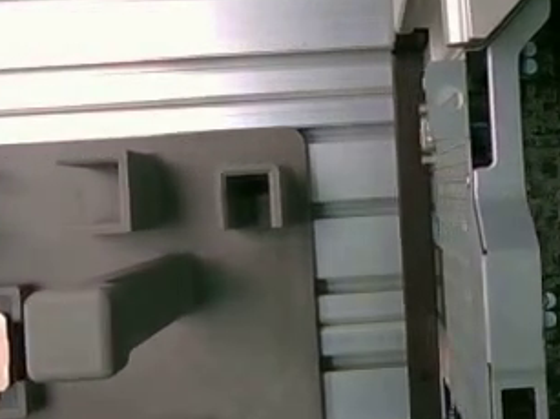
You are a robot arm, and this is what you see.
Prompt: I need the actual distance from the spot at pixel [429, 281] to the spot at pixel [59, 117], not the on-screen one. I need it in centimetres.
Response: approximately 21.0 cm

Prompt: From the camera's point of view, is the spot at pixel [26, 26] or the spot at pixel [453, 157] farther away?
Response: the spot at pixel [26, 26]

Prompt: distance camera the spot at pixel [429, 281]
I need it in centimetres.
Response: approximately 35.5 cm

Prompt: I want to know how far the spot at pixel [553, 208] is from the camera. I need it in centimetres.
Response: approximately 34.5 cm

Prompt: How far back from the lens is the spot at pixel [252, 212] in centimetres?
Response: approximately 36.6 cm

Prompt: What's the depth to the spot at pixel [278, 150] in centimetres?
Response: approximately 37.6 cm

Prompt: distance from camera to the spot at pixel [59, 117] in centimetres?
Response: approximately 39.4 cm

